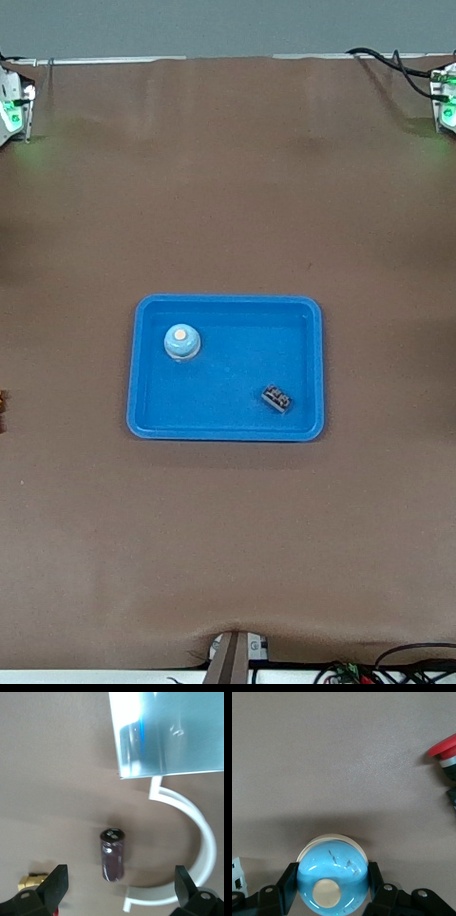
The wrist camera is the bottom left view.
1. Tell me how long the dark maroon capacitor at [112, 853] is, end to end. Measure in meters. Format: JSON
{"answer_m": 0.067}
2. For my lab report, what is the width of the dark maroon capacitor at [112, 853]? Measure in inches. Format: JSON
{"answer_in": 1.0}
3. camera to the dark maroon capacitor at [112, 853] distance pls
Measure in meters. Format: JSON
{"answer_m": 0.215}
